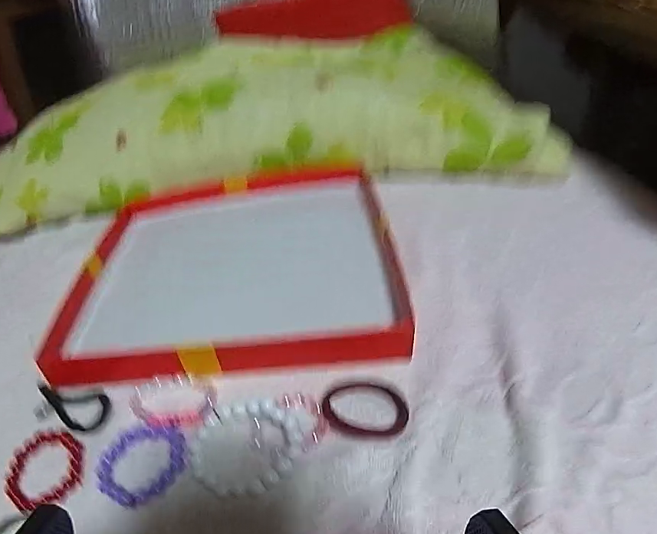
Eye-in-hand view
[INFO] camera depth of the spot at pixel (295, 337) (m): 0.281
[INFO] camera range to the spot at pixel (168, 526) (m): 0.206
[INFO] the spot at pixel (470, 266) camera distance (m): 0.386
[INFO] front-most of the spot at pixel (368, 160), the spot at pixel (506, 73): spot at pixel (368, 160)
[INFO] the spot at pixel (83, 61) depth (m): 1.022
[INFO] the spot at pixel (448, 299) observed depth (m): 0.349
